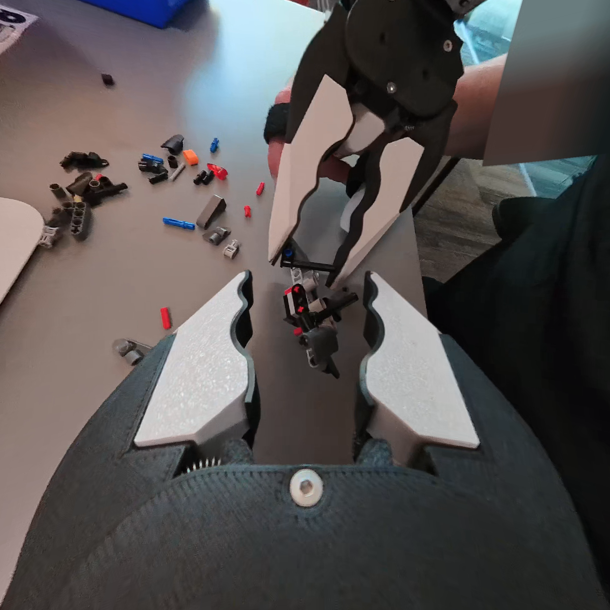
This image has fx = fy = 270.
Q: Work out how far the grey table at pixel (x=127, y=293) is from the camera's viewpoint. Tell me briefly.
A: I'd say 192 mm.
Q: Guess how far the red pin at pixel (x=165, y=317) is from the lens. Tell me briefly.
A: Its depth is about 185 mm.
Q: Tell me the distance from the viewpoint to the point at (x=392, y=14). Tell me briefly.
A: Depth: 139 mm.
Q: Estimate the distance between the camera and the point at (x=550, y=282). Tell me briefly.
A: Estimated at 192 mm.
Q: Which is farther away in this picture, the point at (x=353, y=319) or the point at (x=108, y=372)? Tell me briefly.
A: The point at (x=353, y=319) is further away.
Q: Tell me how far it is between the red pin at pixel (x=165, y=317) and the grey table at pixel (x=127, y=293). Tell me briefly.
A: That's roughly 36 mm.
